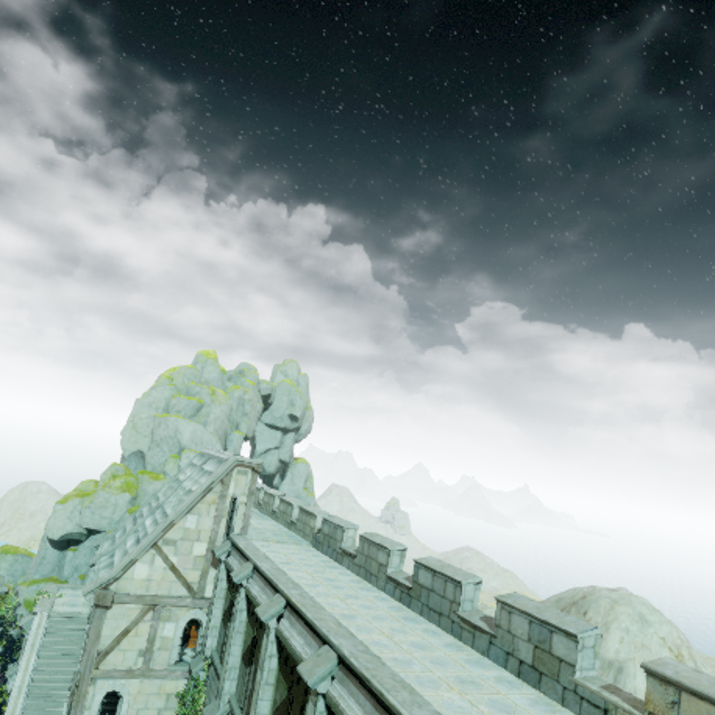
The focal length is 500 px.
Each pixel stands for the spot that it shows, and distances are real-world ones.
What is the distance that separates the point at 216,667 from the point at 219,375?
1187 inches

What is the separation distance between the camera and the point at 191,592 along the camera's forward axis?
65.5 ft

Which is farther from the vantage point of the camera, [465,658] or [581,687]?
[465,658]

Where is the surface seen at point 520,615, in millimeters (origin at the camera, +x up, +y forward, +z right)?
(-5813, 11012, 3569)

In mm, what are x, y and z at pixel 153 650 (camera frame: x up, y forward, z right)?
(-11949, 19058, -8256)

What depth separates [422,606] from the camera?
555 inches

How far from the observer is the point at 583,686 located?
9367 millimetres

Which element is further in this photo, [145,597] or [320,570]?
[145,597]

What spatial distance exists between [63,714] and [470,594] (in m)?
19.5

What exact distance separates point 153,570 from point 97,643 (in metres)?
3.21

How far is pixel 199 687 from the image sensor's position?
1865 cm

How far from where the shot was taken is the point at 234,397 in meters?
43.7

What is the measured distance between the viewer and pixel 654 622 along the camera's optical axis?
37.7 metres

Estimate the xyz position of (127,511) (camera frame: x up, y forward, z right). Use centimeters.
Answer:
(-1060, 3216, -1557)

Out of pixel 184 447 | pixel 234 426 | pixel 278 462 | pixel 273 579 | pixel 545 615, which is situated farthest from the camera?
pixel 278 462

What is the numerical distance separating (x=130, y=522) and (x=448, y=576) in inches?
768

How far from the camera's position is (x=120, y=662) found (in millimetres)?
18507

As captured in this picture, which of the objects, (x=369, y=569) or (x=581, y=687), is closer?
(x=581, y=687)

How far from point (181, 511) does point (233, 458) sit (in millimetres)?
3002

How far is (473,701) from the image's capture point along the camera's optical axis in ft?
29.7

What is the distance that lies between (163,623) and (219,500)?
208 inches

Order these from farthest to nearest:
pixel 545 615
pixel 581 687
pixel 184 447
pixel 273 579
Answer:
pixel 184 447
pixel 273 579
pixel 545 615
pixel 581 687

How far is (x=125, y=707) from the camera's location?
18.3 metres
